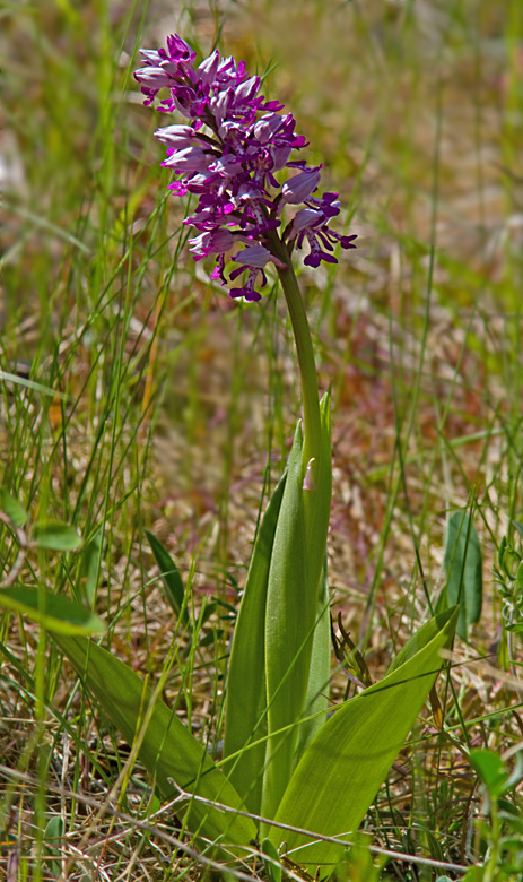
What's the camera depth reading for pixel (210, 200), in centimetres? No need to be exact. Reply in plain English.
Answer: It's about 29 cm away.
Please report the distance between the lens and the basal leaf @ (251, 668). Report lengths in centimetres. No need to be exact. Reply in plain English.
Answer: 32 cm or so.
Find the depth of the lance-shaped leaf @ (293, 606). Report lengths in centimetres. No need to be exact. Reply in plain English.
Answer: Its depth is about 31 cm.
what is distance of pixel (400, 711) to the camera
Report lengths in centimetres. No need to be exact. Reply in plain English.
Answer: Pixel (400, 711) sits about 29 cm away.
